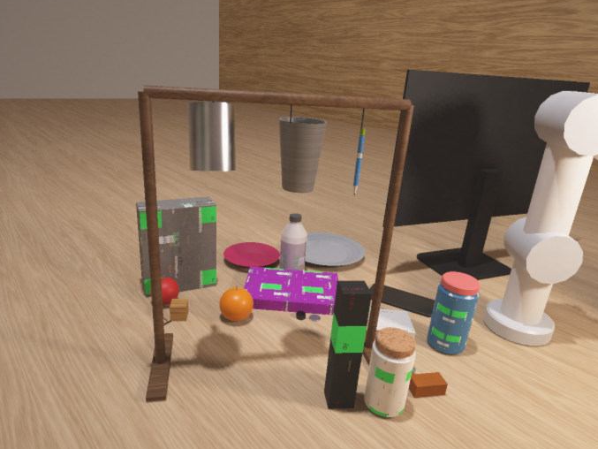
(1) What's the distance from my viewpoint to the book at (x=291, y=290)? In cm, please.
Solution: 93.2 cm
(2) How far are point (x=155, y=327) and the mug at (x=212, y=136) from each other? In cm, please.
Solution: 32.7 cm
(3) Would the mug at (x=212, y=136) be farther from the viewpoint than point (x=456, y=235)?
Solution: No
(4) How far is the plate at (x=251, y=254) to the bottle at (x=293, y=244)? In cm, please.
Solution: 18.0 cm
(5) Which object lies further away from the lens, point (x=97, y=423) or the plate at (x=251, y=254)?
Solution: The plate at (x=251, y=254)
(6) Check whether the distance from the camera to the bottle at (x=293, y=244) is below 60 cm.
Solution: No
